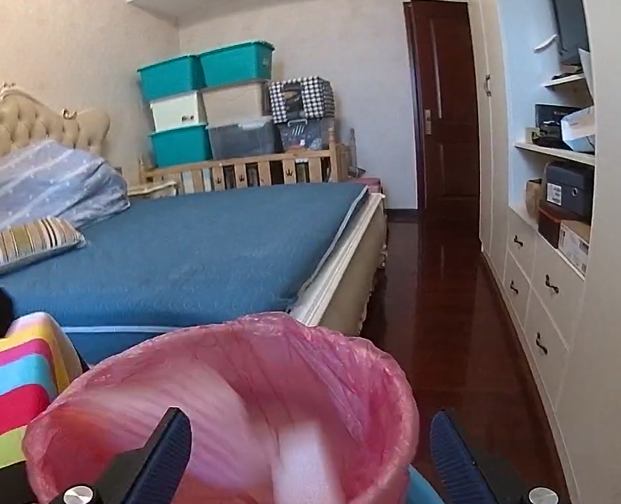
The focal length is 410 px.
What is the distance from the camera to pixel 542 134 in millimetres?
1384

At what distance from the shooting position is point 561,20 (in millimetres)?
1311

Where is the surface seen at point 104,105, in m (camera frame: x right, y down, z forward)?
(-1.693, -1.276, 2.969)

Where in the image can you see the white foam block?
(308, 479)

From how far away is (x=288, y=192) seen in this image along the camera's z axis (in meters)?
1.978

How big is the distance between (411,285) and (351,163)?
6.099ft

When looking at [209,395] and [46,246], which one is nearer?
[209,395]

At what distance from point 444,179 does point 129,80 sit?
301.1cm

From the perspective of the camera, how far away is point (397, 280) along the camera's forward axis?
2466 millimetres

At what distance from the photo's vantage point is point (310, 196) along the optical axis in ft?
5.957

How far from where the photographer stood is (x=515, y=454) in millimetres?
1028

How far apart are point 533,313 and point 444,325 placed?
61.2 centimetres

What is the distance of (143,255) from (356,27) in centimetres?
339.5

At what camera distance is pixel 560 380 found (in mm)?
957

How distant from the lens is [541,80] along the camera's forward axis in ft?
5.153

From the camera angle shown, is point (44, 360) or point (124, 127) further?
point (124, 127)

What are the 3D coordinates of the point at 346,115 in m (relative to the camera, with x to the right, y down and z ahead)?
(0.349, -1.345, 3.873)

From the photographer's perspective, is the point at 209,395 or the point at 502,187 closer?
the point at 209,395
